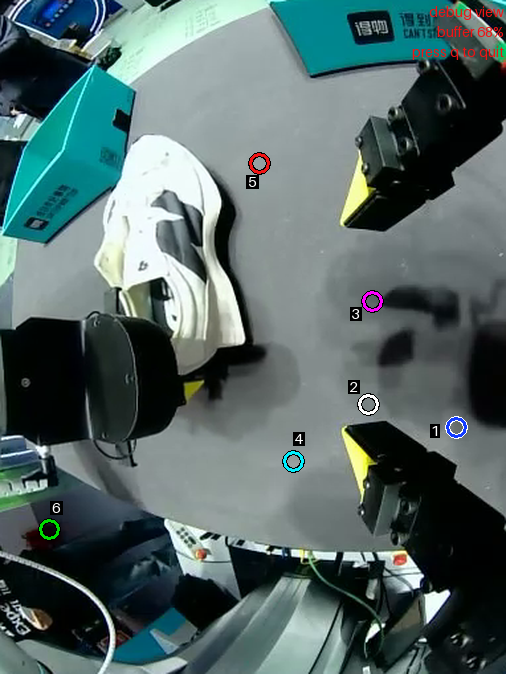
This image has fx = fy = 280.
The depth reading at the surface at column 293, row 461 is 292 mm.
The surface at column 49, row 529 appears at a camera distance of 2520 mm.
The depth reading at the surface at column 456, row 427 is 215 mm.
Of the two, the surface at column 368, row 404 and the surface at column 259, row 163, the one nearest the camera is the surface at column 368, row 404.
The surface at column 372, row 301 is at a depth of 254 mm.
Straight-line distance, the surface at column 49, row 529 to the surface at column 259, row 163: 4756 mm.
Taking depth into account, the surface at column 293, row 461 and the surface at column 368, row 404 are 106 mm apart.
